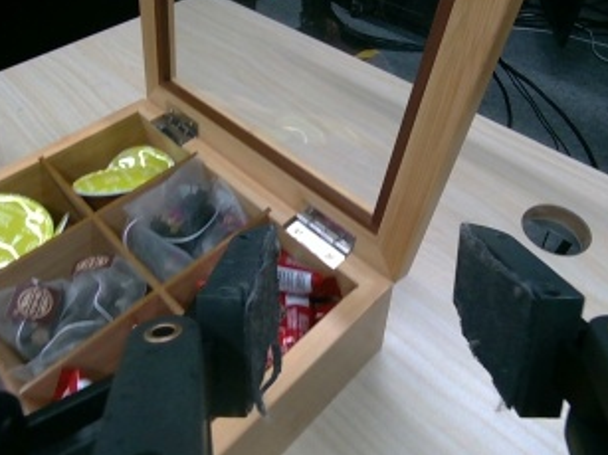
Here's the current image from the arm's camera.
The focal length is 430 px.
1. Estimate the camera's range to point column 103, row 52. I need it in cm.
About 51 centimetres.
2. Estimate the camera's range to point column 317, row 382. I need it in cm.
About 21 centimetres.
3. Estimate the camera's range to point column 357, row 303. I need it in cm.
About 20 centimetres.
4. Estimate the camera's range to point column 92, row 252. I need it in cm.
About 25 centimetres.
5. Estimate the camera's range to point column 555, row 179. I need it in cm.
About 35 centimetres.
